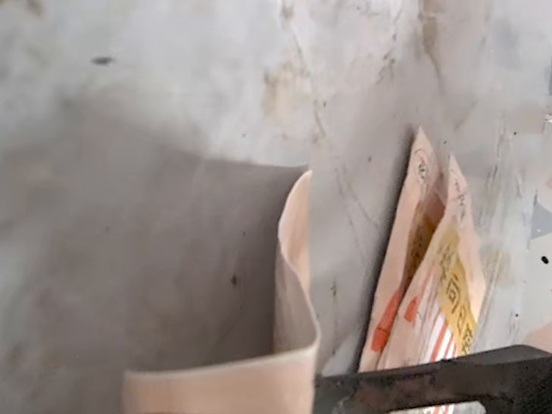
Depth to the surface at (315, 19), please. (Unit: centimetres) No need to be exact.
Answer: 13 centimetres
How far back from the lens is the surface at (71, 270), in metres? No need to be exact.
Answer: 0.08 metres
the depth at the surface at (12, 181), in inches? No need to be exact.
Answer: 3 inches
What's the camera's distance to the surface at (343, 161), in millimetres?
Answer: 150 millimetres
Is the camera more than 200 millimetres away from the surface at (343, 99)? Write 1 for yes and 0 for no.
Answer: 0
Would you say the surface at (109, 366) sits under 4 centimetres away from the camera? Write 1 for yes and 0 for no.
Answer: 0
